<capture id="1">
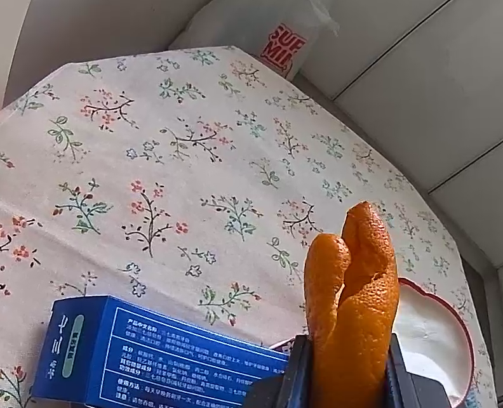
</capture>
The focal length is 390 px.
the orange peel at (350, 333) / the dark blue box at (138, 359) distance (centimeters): 11.6
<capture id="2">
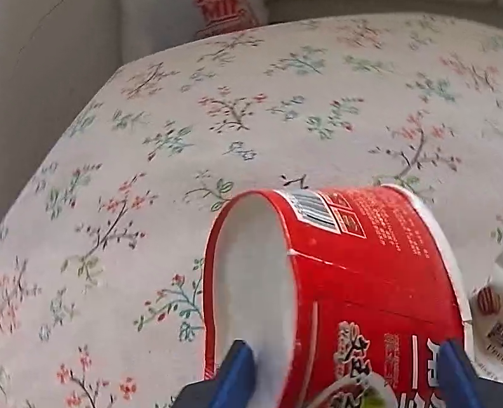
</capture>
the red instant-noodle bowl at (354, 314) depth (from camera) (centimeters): 9.3
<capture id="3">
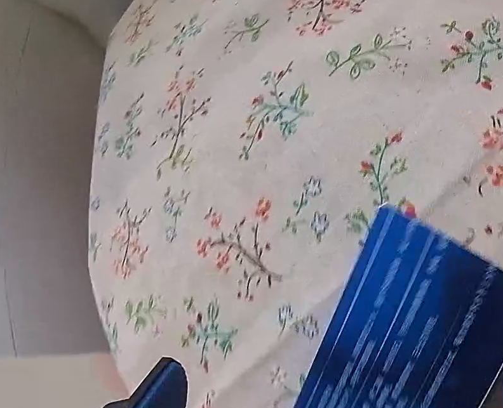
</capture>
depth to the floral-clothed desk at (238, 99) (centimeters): 23.2
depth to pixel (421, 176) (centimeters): 15.5
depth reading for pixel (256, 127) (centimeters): 21.7
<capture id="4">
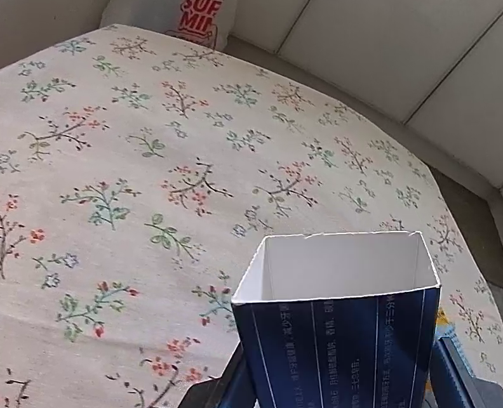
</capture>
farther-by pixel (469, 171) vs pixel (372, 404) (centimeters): 98.1
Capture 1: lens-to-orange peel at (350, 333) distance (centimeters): 9.4
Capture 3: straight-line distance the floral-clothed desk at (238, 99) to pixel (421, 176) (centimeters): 12.2
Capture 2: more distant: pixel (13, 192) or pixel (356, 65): pixel (13, 192)
